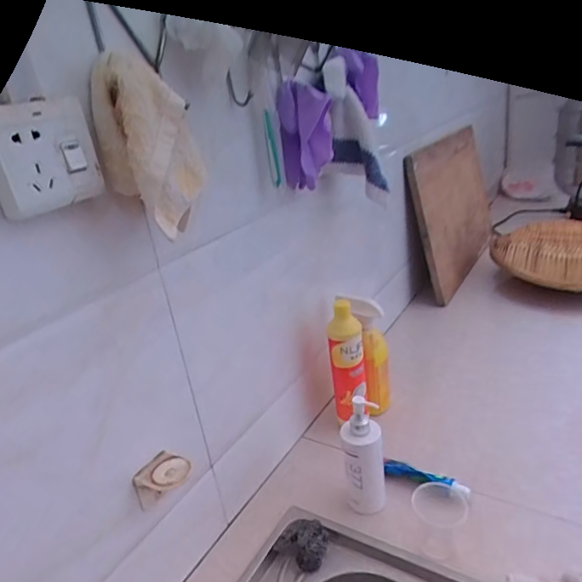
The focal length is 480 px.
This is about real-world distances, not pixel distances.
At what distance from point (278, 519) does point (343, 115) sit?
626 millimetres

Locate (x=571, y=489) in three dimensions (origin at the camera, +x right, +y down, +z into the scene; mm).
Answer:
(408, 289, 699)

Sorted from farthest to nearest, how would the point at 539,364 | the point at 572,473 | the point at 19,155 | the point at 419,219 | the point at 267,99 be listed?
1. the point at 419,219
2. the point at 539,364
3. the point at 572,473
4. the point at 267,99
5. the point at 19,155

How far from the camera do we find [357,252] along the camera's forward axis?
1.132 m

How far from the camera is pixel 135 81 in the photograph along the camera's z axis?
0.431 metres

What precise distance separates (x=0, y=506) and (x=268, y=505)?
1.325 ft

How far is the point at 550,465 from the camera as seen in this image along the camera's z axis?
747 millimetres

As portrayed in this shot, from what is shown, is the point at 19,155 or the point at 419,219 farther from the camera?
the point at 419,219

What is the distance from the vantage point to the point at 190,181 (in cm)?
48.7

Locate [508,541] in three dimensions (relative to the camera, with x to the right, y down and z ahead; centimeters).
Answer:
(28.3, 32.6, 62.5)

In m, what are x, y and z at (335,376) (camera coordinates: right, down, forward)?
(0.077, 0.148, 0.828)

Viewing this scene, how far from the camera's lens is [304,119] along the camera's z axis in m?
0.663

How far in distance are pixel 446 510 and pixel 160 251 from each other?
0.490 meters

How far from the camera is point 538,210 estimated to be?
2.003m

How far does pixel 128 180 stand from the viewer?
458 mm

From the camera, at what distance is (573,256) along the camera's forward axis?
1.207 meters

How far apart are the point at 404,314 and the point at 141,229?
2.743 ft

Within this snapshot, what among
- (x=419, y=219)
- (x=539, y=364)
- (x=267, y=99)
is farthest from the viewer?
(x=419, y=219)

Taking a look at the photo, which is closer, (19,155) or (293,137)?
(19,155)

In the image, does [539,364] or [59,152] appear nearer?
[59,152]

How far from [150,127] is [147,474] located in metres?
0.380

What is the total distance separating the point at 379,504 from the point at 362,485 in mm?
47

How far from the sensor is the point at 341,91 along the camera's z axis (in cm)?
75.1
